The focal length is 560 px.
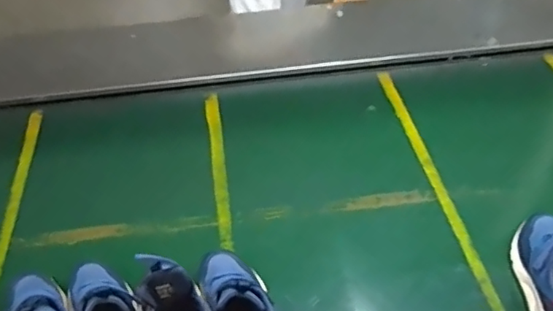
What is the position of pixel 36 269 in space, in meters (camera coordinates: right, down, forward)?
(-0.357, 0.170, 0.797)

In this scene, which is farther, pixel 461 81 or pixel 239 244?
pixel 461 81

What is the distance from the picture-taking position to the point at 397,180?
976 millimetres

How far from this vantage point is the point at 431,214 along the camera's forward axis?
0.876m

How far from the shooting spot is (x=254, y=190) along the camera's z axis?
3.368 feet

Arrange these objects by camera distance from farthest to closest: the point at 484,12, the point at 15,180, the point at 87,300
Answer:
the point at 484,12 → the point at 15,180 → the point at 87,300

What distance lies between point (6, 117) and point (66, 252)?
38.6 centimetres

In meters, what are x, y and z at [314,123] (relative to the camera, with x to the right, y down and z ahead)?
(0.070, -0.056, 1.094)

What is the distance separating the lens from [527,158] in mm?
1046

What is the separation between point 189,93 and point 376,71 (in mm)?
385

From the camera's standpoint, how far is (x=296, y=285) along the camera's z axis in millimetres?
818

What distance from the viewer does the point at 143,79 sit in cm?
115.5

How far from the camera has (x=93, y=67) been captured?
3.755ft

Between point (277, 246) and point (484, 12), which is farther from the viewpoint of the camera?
point (484, 12)

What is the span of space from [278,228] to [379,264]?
0.164 m

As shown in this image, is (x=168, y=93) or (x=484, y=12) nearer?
(x=168, y=93)

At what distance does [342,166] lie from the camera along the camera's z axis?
1.025 m

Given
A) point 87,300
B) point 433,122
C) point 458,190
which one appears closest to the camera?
point 87,300

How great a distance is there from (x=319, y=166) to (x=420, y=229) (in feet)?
0.787

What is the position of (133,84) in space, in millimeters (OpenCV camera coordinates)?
(-288, -138, 1138)

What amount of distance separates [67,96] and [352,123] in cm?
55.4

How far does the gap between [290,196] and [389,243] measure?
222 millimetres

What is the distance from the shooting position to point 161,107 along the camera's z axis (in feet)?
3.599
